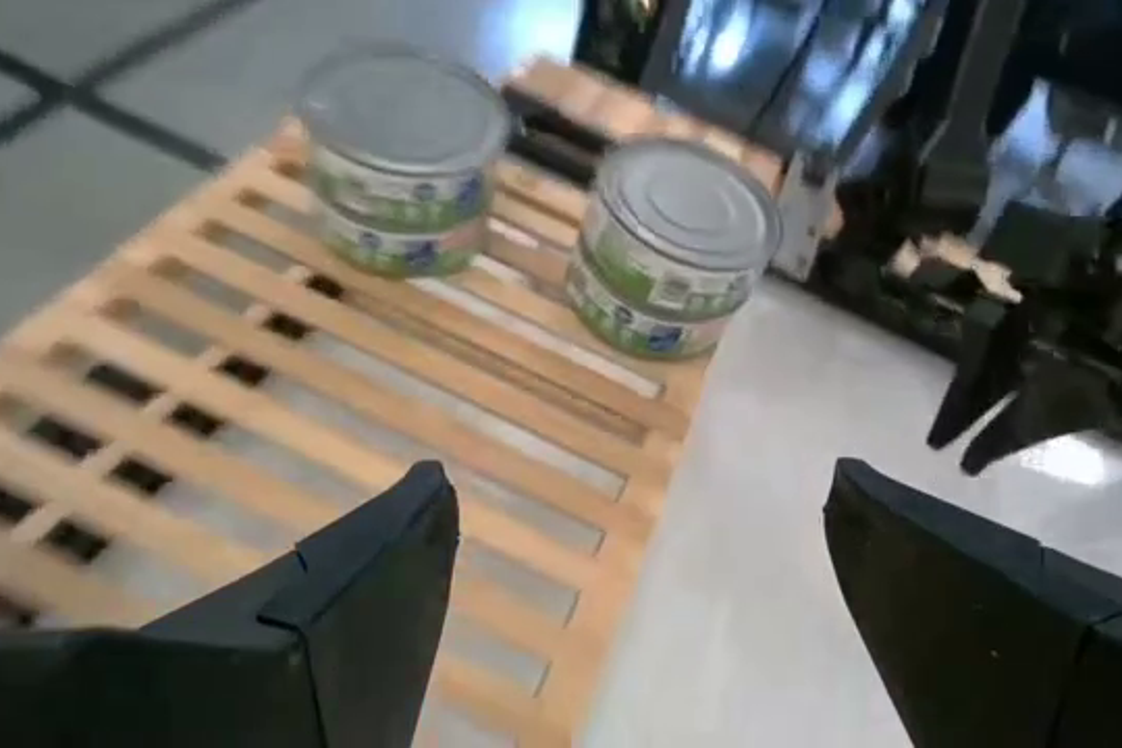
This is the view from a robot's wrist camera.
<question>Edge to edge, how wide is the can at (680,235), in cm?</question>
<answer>Best guess: 7.7 cm.</answer>
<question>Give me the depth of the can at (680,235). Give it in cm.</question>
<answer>Around 27.0 cm.</answer>
